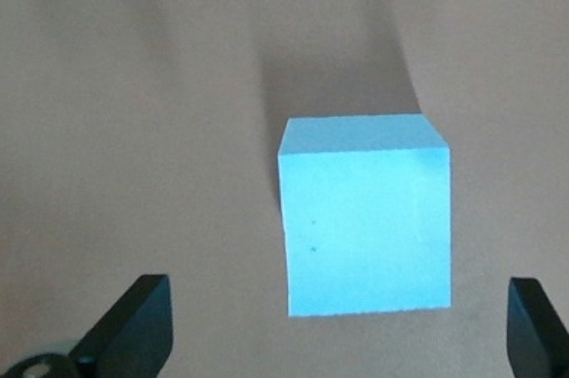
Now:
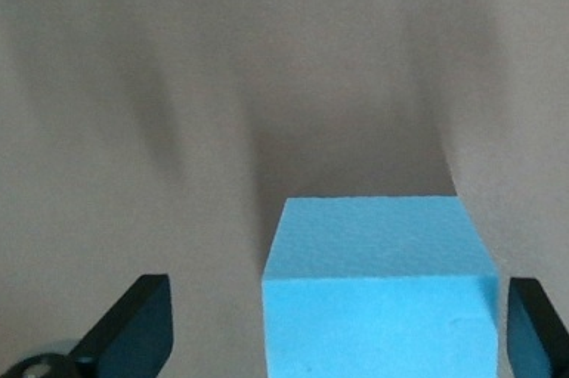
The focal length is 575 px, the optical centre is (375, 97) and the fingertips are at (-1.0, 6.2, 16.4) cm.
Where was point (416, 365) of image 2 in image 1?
[392, 217]
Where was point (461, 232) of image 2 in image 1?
[423, 130]
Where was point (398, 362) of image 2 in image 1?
[379, 215]
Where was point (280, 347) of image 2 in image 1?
[292, 206]
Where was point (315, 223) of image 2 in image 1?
[313, 129]
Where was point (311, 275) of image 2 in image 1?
[314, 151]
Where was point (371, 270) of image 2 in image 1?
[358, 148]
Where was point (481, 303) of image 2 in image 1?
[437, 170]
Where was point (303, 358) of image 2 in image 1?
[309, 214]
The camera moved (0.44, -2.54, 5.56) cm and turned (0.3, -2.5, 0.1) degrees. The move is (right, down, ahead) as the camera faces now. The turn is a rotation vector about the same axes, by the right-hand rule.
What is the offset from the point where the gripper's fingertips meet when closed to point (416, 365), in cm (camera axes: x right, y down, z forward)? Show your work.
In image 1: (392, 217)
Lens distortion: small
Without the rotation = (392, 217) rotated by (-0.3, 2.5, -0.1) degrees = (417, 220)
Disparity in y = 220 - 365 = -145 px
Pixels from centre = 220 - 97 = 123 px
Depth = (focal length × move down - pixels from centre × move ahead) / disparity = (575 × (-2.54) - 123 × 5.56) / (-145) = (-1460.5 - 683.88) / (-145) = -2144.38 / (-145) = 14.8 cm
Right of the camera = (x - centre x) × depth / focal length = (416 - 375) × 14.8 / 575 = 1.1 cm
Down from the camera = (y - centre y) × depth / focal length = (365 - 97) × 14.8 / 575 = 6.9 cm
Offset = (right, down, depth) - fingertips = (1.1, 6.9, 14.8) - (-1.0, 6.2, 16.4) = (2.1, 0.7, -1.6) cm
Between the fingers? maybe
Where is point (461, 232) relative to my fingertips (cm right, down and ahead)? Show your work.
In image 1: (423, 130)
Lens distortion: small
Without the rotation = (423, 130) rotated by (-0.3, 2.5, -0.1) degrees = (448, 133)
Disparity in y = 133 - 232 = -99 px
Pixels from centre = 133 - 97 = 36 px
Depth = (focal length × move down - pixels from centre × move ahead) / disparity = (575 × (-2.54) - 36 × 5.56) / (-99) = (-1460.5 - 200.16) / (-99) = -1660.66 / (-99) = 16.8 cm
Right of the camera = (x - centre x) × depth / focal length = (461 - 375) × 16.8 / 575 = 2.5 cm
Down from the camera = (y - centre y) × depth / focal length = (232 - 97) × 16.8 / 575 = 3.9 cm
Offset = (right, down, depth) - fingertips = (2.5, 3.9, 16.8) - (-1.0, 6.2, 16.4) = (3.5, -2.3, 0.4) cm
Between the fingers? no
